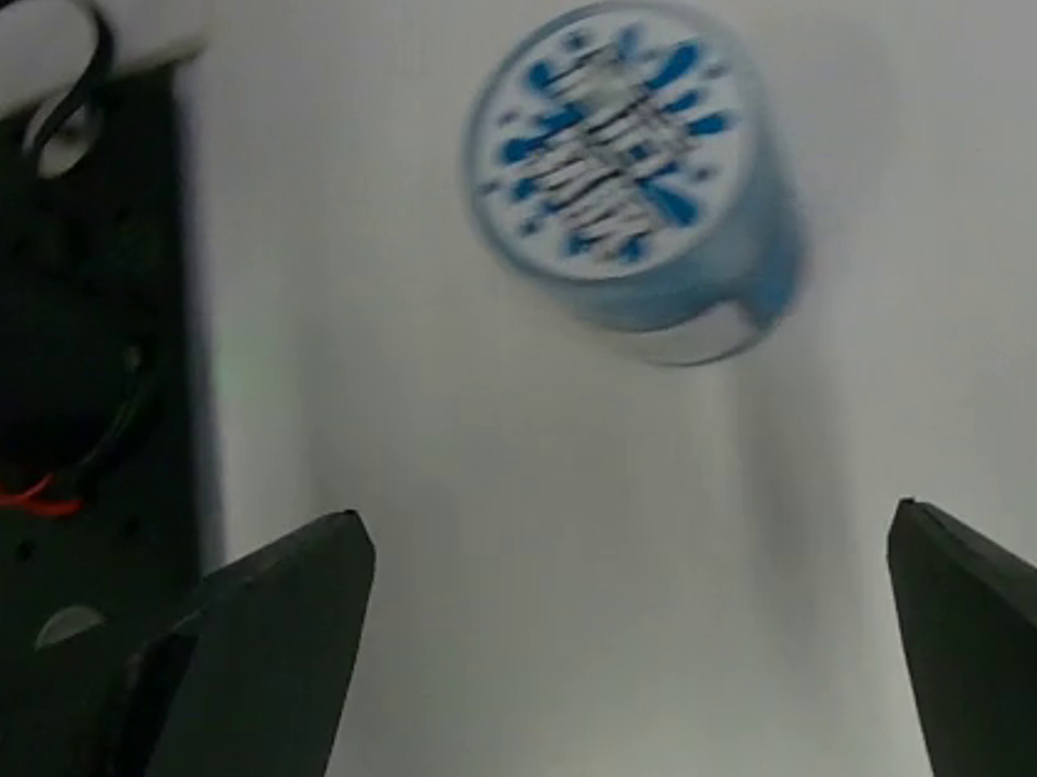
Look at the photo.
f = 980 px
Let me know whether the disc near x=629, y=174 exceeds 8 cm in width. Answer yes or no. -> No
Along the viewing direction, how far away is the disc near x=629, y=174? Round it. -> Somewhere near 8 in.
